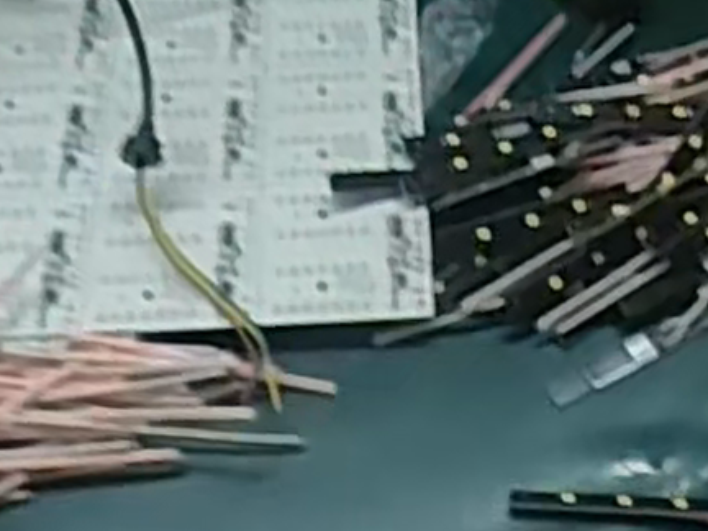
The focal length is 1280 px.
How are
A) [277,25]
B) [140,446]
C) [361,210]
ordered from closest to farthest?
[140,446], [361,210], [277,25]

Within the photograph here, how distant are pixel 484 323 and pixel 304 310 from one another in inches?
2.36

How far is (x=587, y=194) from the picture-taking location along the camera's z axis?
427 millimetres

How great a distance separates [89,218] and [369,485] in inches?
5.33

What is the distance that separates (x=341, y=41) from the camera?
19.24 inches

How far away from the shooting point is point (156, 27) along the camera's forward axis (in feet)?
1.624

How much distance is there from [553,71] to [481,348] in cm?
12.1

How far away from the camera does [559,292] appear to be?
0.417m

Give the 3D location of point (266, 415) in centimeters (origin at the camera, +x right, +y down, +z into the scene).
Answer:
(-2.7, 4.7, 40.3)

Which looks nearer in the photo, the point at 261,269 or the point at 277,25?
the point at 261,269

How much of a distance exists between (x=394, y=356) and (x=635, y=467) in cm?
8.6

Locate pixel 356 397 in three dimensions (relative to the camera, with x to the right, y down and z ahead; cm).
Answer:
(0.1, 4.3, 41.5)

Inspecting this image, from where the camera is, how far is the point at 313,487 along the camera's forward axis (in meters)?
0.399

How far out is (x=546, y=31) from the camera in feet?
1.634

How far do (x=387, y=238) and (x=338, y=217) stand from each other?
2.0 centimetres

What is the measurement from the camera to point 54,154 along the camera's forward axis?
1.521 ft

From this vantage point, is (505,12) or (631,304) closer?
(631,304)

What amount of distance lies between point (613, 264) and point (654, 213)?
0.072 feet

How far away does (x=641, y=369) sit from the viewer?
16.33 inches

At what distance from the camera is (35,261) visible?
1.432 ft

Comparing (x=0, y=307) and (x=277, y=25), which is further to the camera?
(x=277, y=25)

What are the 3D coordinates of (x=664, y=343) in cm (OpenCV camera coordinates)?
(10.3, 2.6, 41.7)

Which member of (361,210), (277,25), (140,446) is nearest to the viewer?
(140,446)
